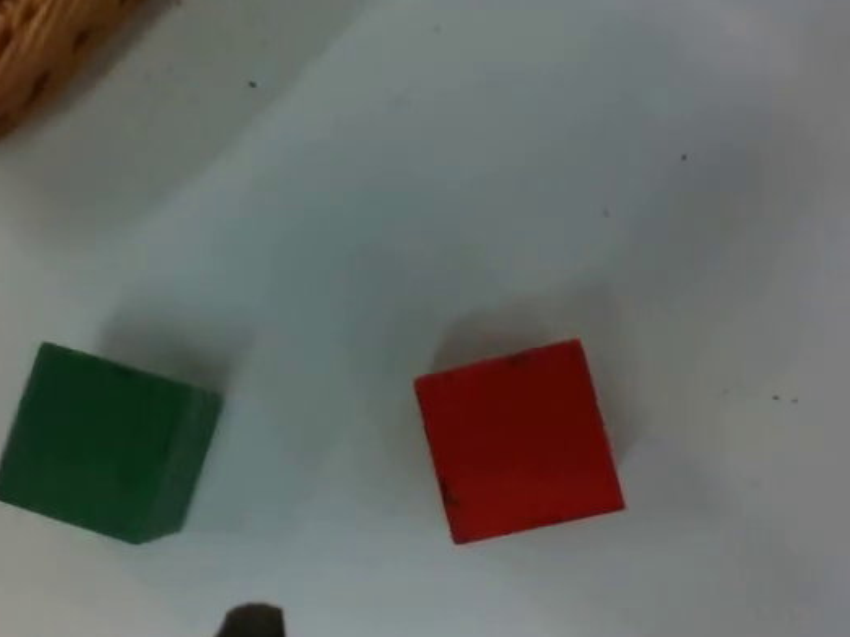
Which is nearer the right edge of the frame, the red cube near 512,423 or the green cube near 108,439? The red cube
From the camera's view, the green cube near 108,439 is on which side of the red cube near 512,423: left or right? Left
